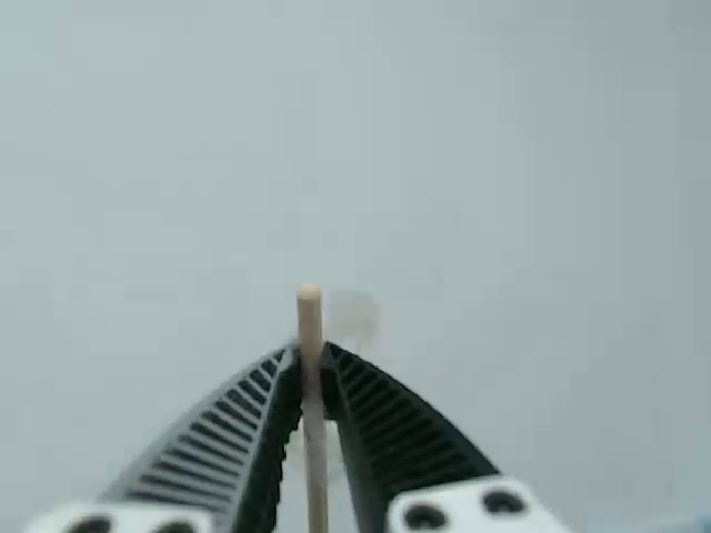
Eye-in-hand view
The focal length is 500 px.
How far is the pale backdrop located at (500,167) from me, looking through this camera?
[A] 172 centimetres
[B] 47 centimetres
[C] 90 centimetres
[B] 47 centimetres

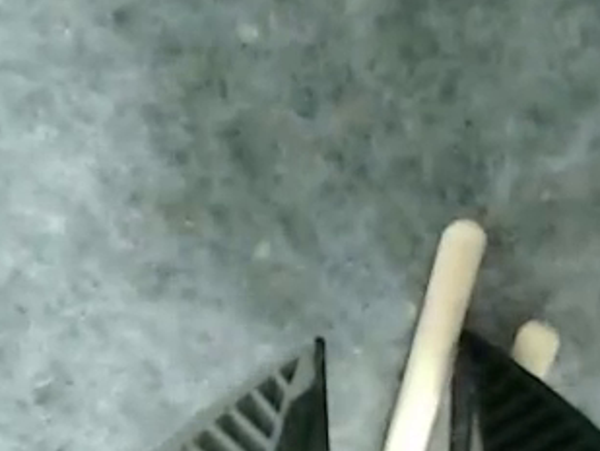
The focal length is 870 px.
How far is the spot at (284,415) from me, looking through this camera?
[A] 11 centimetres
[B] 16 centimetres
[A] 11 centimetres

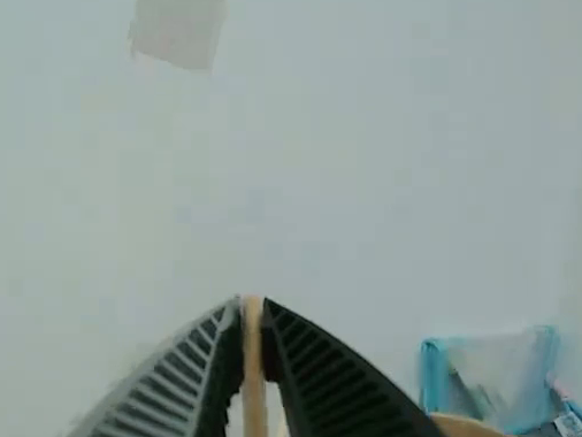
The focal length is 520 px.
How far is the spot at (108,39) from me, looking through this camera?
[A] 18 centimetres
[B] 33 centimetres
[B] 33 centimetres

